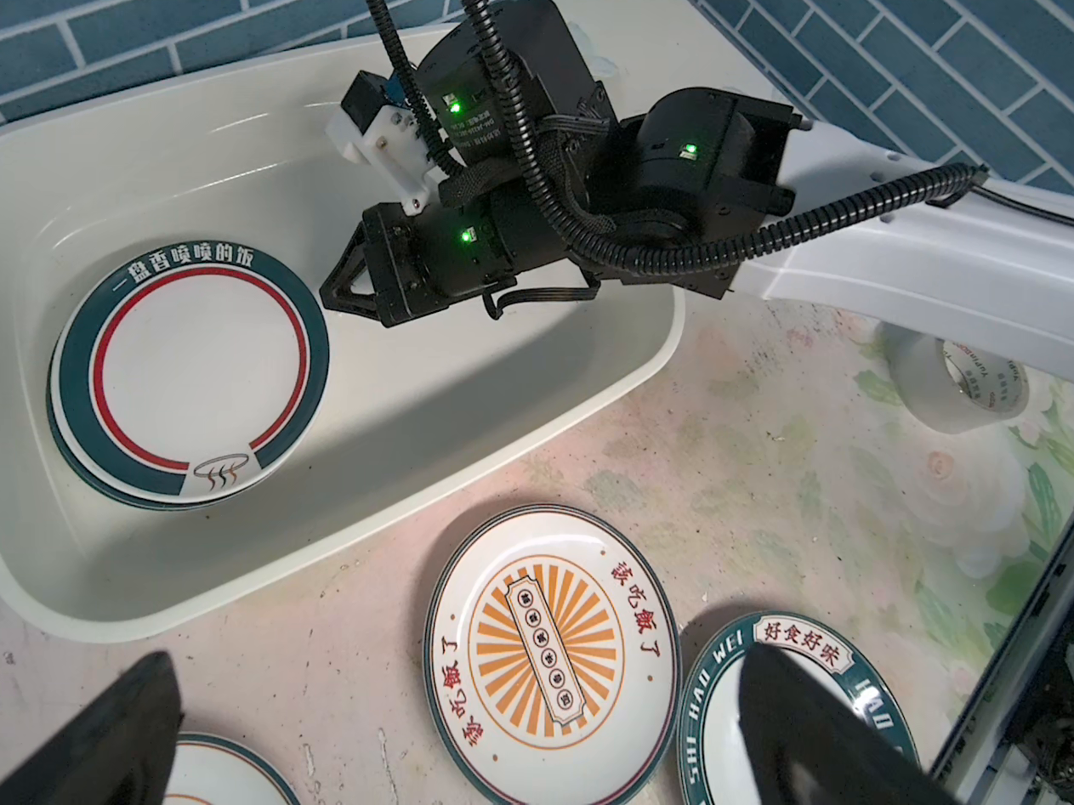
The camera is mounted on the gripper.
Panning which way, left or right, would bring the white tape roll through the centre of the view before it exits? right
Measuring x from the photo's centre, increasing to the right, is the white tape roll's horizontal error negative or positive? positive
